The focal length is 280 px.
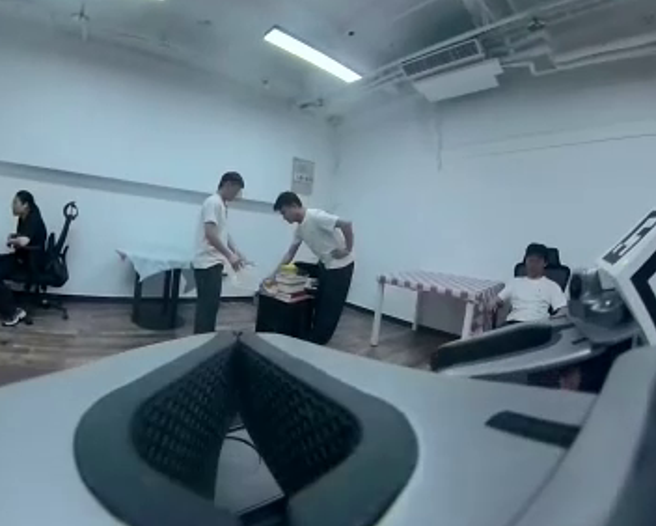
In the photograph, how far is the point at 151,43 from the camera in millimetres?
2208

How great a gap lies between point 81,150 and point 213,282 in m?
2.23

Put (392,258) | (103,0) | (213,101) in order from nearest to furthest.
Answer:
(103,0) → (213,101) → (392,258)

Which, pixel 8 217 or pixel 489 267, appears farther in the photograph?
pixel 489 267

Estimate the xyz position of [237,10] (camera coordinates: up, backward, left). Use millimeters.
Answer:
(2738, -2180, 811)

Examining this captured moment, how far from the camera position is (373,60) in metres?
3.40

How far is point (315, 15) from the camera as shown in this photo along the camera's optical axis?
2462 mm

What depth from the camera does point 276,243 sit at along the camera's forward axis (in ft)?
14.55

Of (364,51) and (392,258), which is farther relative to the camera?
(392,258)

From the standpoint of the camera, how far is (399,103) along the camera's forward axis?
403.4cm

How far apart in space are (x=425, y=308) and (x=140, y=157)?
419.2 centimetres

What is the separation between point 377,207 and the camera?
4.47 metres

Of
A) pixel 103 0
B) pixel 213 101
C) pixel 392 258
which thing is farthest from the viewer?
pixel 392 258

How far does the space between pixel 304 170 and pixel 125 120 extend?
2879mm

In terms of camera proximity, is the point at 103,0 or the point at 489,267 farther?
the point at 489,267

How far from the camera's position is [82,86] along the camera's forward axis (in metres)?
1.95

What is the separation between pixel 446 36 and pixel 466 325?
3.23m

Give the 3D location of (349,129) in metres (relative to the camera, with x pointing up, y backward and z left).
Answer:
(2.268, -4.654, -0.466)

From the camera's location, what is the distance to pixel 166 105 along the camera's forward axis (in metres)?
2.73

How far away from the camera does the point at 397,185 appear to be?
4.22 m

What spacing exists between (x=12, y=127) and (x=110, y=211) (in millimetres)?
1552

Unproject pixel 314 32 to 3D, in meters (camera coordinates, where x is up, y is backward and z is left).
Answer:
(2.736, -2.743, -0.010)

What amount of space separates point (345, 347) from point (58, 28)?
200.13 inches
